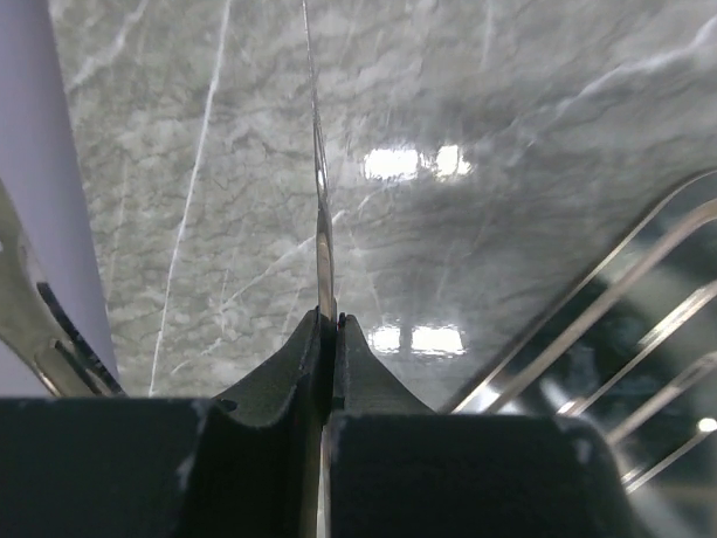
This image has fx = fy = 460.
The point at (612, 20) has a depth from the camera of 7.1 inches.
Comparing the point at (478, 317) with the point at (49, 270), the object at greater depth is the point at (49, 270).
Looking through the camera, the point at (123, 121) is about 9.7 inches away.
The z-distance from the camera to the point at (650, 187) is 7.5 inches.
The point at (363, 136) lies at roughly 8.5 inches from the camera.
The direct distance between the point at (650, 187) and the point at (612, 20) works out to 2.7 inches.
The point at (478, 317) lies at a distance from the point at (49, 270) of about 9.6 inches.
